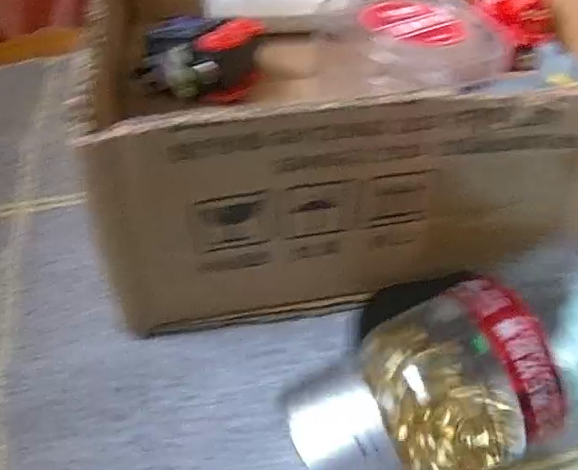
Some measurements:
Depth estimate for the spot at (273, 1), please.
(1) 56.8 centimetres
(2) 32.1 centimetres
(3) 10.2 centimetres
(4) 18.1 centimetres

2

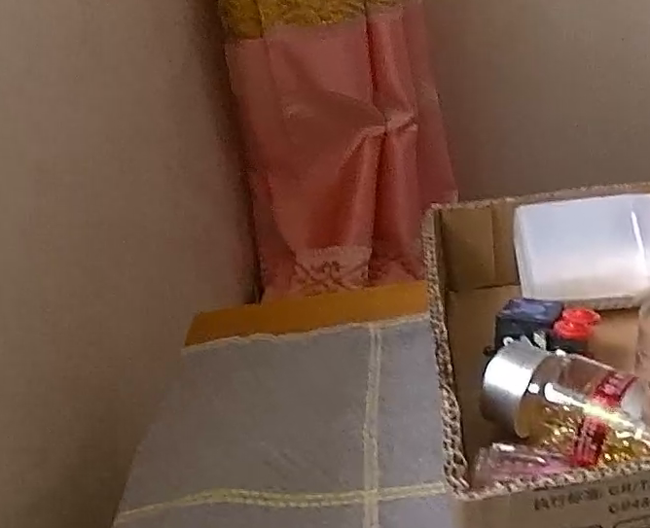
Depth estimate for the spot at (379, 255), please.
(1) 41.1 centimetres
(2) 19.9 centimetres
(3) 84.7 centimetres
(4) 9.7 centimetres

3

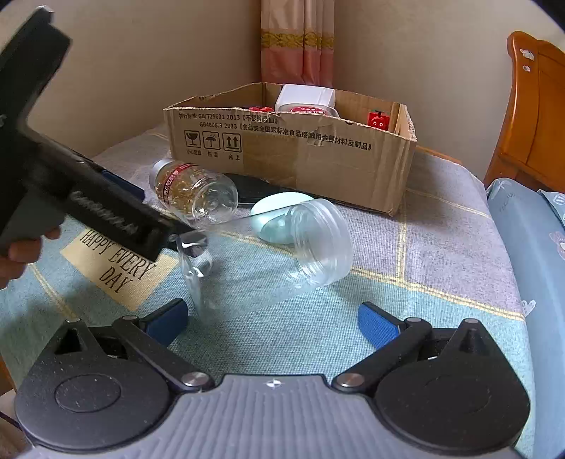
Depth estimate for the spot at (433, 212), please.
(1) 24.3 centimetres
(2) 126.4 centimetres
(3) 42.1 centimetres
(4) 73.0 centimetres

1

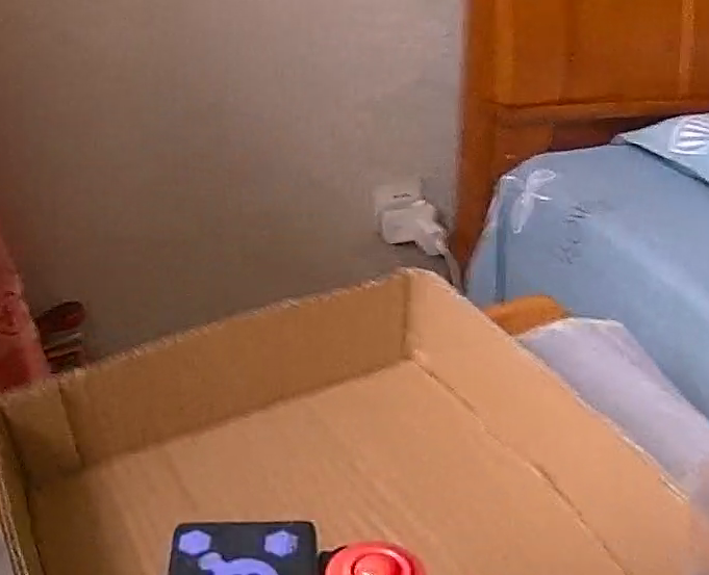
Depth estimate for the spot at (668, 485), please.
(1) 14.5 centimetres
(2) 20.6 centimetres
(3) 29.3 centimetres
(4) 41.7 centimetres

3

